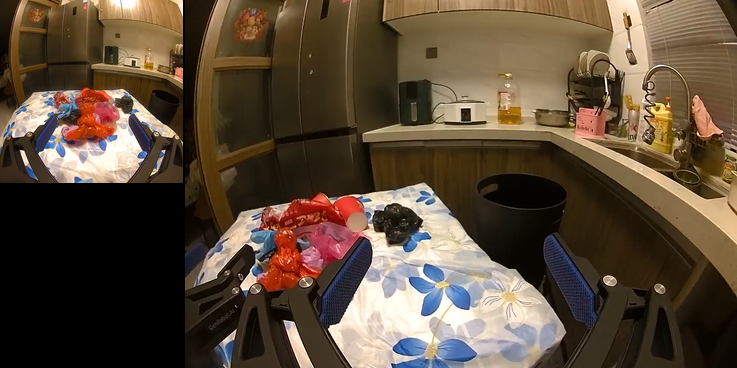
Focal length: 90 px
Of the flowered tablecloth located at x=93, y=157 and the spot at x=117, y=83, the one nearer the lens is the flowered tablecloth located at x=93, y=157.
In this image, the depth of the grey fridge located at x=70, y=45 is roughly 94.9cm.
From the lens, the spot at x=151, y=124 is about 29.4cm away.
